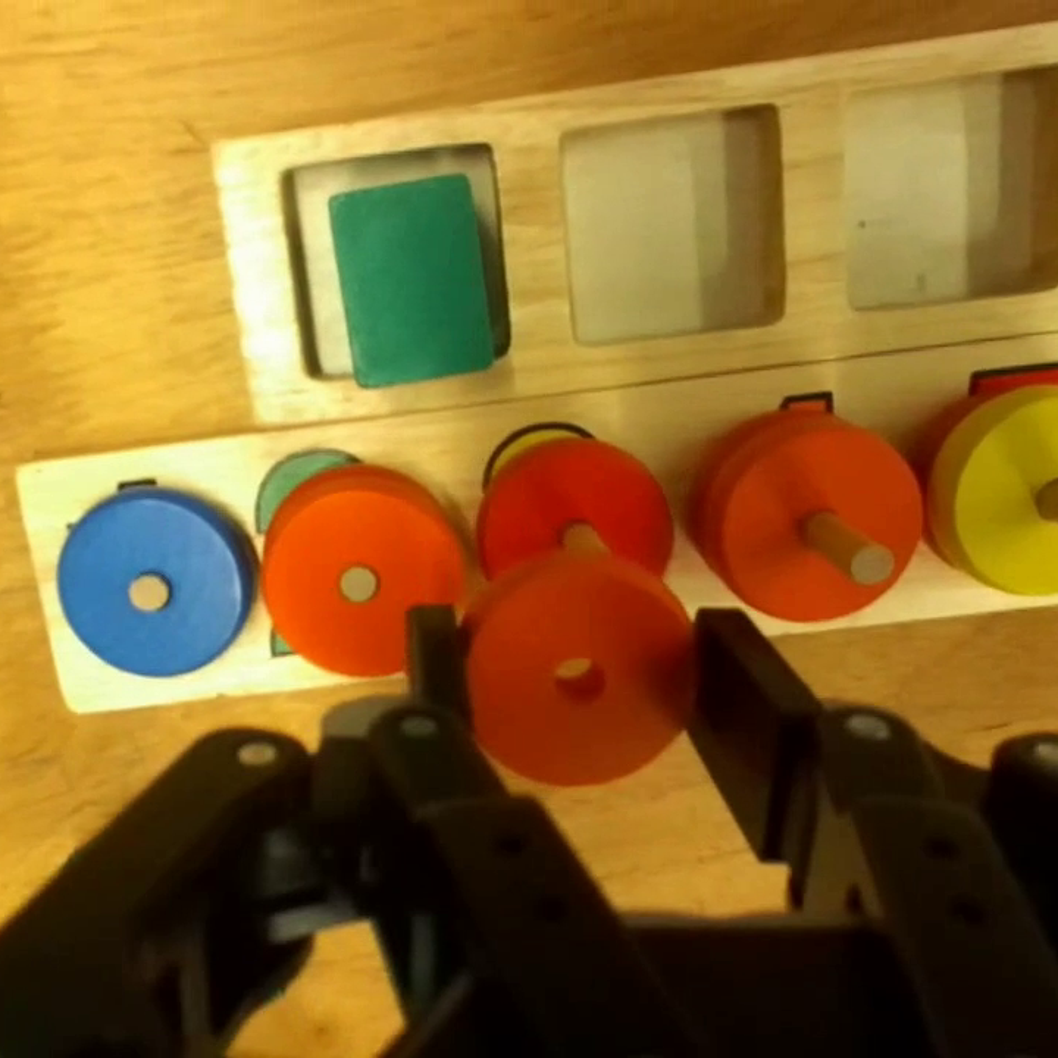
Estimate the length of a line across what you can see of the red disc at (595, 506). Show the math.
Physical size ≈ 3.5 cm
Edge pixels: (479, 508), (667, 506)
Apparent size = √((667 − 479)² + (508 − 506)²) = 188 px
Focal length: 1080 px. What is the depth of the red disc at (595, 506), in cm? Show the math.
Distance = focal length × physical size ÷ apparent size = 1080 × 3.5 ÷ 188 = 20.1 cm
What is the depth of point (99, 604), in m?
0.209
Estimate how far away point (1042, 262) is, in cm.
20.3
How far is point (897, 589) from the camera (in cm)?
21.3
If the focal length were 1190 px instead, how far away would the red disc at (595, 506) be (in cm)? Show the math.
Distance = focal length × physical size ÷ apparent size = 1190 × 3.5 ÷ 188 = 22.2 cm
